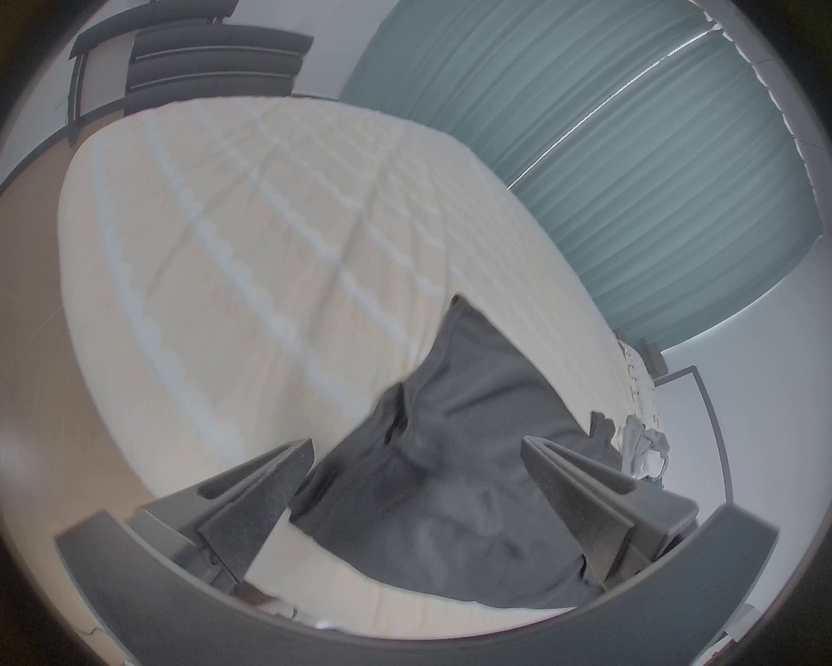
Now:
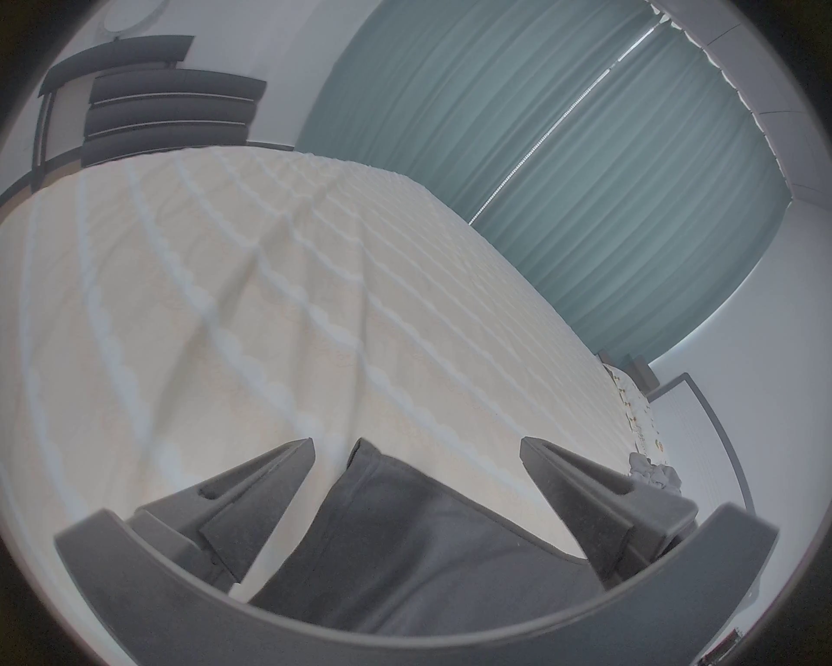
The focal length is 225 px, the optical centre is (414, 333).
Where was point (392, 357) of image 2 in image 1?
[460, 266]
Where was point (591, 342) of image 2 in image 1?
[609, 320]
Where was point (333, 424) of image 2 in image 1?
[433, 288]
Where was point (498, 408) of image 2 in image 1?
[523, 319]
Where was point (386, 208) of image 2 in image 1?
[442, 169]
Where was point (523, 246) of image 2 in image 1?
[556, 218]
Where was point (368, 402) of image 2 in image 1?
[449, 284]
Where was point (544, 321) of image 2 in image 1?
[565, 284]
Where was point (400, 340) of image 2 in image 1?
[463, 258]
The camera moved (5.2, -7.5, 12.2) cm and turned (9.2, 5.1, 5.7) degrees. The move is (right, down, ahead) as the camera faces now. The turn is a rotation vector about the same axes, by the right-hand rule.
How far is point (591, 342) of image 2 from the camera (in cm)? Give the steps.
Same point in image 1: (609, 320)
Lens distortion: too large to triangulate
Depth by eye ≈ 134.1 cm
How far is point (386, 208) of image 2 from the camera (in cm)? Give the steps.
Same point in image 1: (442, 169)
Lens distortion: too large to triangulate
Depth by eye ≈ 47.8 cm
